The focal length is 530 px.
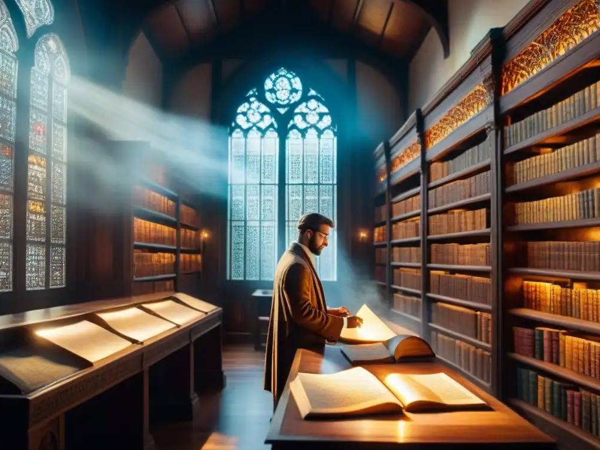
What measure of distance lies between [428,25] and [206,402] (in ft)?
19.4

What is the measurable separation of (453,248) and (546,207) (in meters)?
1.68

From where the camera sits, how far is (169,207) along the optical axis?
297 inches

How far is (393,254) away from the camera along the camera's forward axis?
25.5ft

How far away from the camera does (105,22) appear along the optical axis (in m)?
7.07

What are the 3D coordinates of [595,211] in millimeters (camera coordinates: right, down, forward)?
(1738, -77, 3122)

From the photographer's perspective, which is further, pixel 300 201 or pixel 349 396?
pixel 300 201

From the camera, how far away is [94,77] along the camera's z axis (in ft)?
22.0

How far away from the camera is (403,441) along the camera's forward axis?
1428 mm

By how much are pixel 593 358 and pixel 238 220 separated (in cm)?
698

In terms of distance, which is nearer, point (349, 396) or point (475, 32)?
point (349, 396)

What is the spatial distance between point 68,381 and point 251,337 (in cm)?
689

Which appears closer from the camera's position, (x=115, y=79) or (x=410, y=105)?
(x=115, y=79)

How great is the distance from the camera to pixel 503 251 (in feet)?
13.4

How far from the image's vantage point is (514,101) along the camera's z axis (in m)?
3.97

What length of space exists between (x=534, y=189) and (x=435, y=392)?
8.59 feet

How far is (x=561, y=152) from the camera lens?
347 centimetres

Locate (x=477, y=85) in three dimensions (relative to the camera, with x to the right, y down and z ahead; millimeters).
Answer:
(1535, -1210, 4599)

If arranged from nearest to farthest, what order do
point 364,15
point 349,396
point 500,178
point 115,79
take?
point 349,396 → point 500,178 → point 115,79 → point 364,15

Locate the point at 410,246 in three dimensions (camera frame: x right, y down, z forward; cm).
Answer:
(152, 30, 735)

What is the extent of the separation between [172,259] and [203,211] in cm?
175

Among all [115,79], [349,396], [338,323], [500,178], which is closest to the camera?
[349,396]

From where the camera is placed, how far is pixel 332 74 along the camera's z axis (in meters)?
9.49
